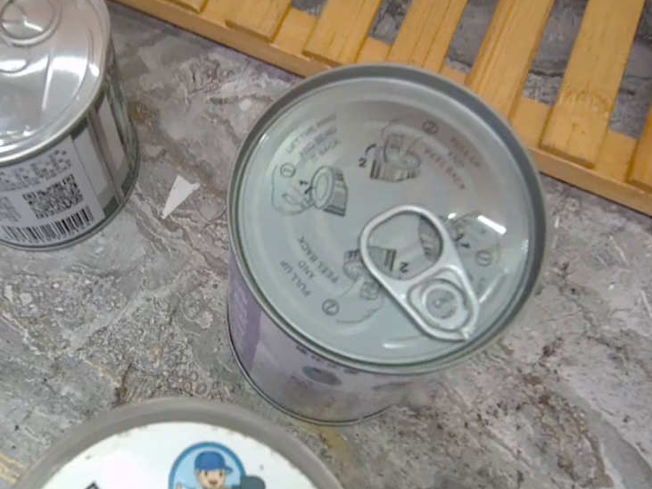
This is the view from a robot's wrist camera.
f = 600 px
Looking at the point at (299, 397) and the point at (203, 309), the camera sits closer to the point at (299, 397).
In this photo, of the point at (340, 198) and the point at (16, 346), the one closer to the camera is the point at (340, 198).
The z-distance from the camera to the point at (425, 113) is 16 centimetres.
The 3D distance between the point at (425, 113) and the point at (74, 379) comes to 14 centimetres.
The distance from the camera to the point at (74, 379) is 20 centimetres.
